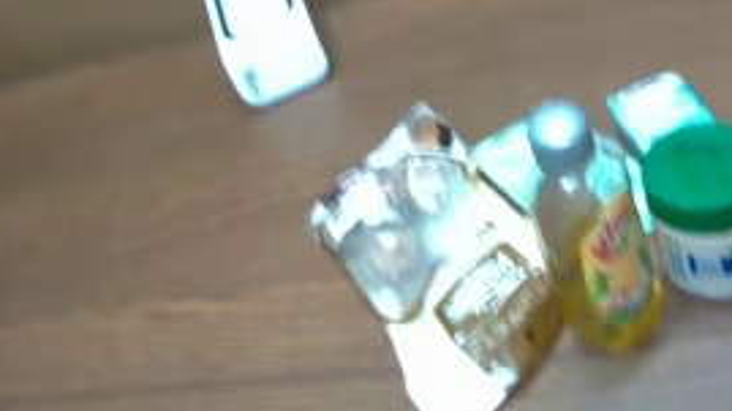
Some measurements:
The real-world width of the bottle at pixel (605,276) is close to 0.049 meters.
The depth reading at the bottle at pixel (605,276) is 0.472 meters.
